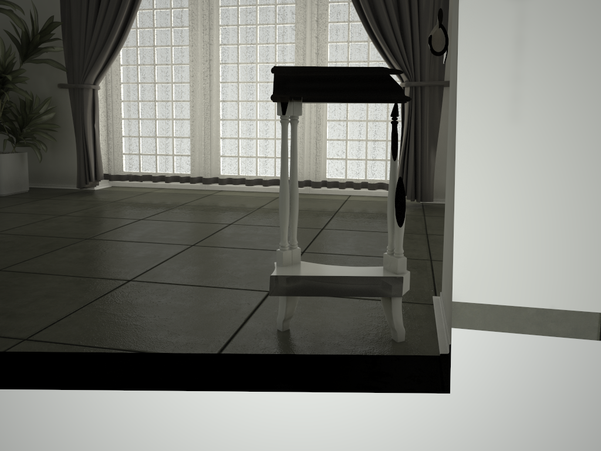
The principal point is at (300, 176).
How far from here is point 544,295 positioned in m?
1.81

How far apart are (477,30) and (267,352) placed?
125 centimetres

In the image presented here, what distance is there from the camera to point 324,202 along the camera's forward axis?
419 centimetres

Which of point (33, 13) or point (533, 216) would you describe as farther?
point (33, 13)

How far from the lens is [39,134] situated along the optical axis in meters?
4.59

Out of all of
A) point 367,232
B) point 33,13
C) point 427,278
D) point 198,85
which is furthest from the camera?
point 33,13

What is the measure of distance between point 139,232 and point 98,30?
7.21 feet

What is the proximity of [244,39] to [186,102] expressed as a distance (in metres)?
0.74

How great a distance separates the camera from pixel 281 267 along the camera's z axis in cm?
154

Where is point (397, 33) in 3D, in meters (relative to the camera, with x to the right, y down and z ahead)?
(0.72, -1.05, 3.82)

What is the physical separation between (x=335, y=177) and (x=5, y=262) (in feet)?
8.48

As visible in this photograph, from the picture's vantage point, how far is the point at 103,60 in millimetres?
4369

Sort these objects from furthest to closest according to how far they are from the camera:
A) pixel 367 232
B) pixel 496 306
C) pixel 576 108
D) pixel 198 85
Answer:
pixel 198 85 > pixel 367 232 > pixel 496 306 > pixel 576 108

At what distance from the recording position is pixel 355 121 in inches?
168

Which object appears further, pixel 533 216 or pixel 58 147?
pixel 58 147

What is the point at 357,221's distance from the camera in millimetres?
3377

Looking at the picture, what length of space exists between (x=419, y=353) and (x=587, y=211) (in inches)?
31.5

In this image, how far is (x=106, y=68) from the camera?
14.5ft

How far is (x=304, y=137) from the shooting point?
428cm

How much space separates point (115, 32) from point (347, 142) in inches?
84.0

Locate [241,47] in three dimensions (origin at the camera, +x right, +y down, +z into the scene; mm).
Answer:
(-496, -1082, 4360)

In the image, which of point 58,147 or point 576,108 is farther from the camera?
point 58,147

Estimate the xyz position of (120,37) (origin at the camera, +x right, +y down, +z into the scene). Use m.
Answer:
(-1.53, -1.18, 4.40)
